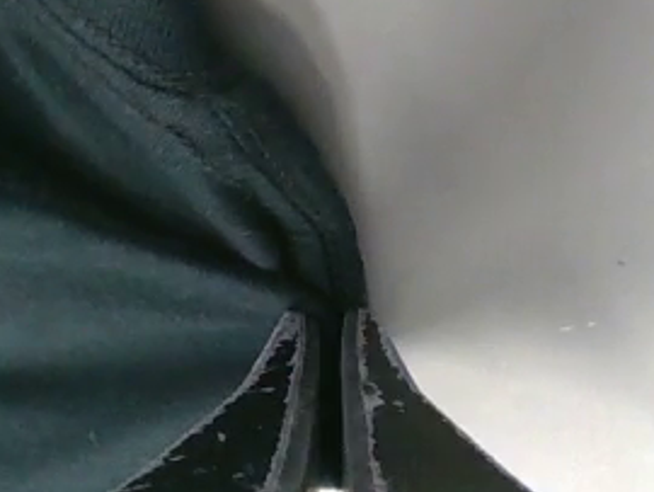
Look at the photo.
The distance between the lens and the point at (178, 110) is 0.13 m.
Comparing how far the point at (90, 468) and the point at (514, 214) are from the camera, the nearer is the point at (514, 214).
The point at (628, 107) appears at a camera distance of 0.11 m.
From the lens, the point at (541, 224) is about 0.13 m away.
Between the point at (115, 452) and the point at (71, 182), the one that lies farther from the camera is the point at (115, 452).
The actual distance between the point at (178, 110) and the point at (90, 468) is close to 0.10 m.
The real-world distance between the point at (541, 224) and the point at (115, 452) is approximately 0.10 m.
